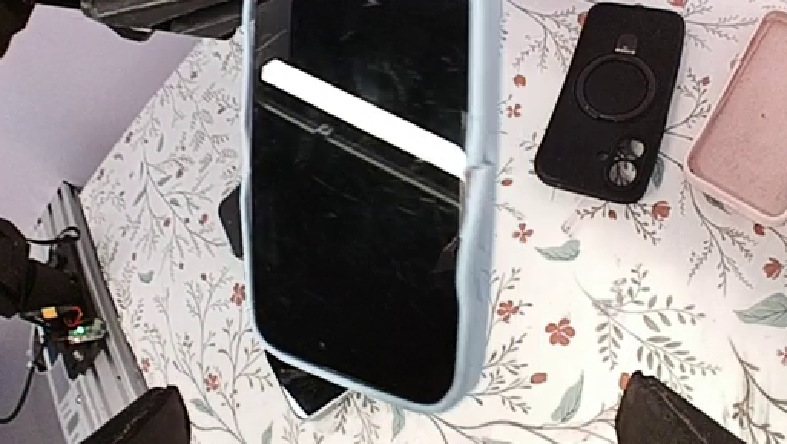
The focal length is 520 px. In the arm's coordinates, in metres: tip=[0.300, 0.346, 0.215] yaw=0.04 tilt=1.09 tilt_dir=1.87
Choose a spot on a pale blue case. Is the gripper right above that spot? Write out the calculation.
Pale blue case: pixel (476, 251)
Spot straight below the gripper: (571, 432)
Gap right in the image ≈ 0.017 m (as if seen from straight overhead; perspective puts the point's pixel left of the landing spot)
Gap up in the image ≈ 0.034 m
Image right, in the arm's axes = (cos(yaw), sin(yaw)) = (cos(0.04), sin(0.04)) = (0.999, 0.040)
Image up, in the arm's axes = (-sin(yaw), cos(yaw)) = (-0.040, 0.999)
Move = gap right × image right + gap up × image up = 0.017 × (0.999, 0.040) + 0.034 × (-0.040, 0.999) = (0.016, 0.035) m
Target = tip + move = (0.300, 0.346) + (0.016, 0.035) = (0.316, 0.381) m
Length of the move = √(0.016² + 0.035²) = 0.038 m
Lined up (within 0.02 m)? 0.038 ≥ 0.02, so no
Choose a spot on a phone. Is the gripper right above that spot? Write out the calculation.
Phone: pixel (370, 92)
Spot straight below the gripper: (571, 432)
Gap right in the image ≈ 0.002 m
Gap up in the image ≈ 0.070 m
Image right, in the arm's axes = (cos(yaw), sin(yaw)) = (cos(0.04), sin(0.04)) = (0.999, 0.040)
Image up, in the arm's axes = (-sin(yaw), cos(yaw)) = (-0.040, 0.999)
Move = gap right × image right + gap up × image up = 0.002 × (0.999, 0.040) + 0.070 × (-0.040, 0.999) = (-0.001, 0.070) m
Target = tip + move = (0.300, 0.346) + (-0.001, 0.070) = (0.299, 0.416) m
Length of the move = √((-0.001)² + 0.070²) = 0.070 m
Lined up (within 0.02 m)? 0.070 ≥ 0.02, so no
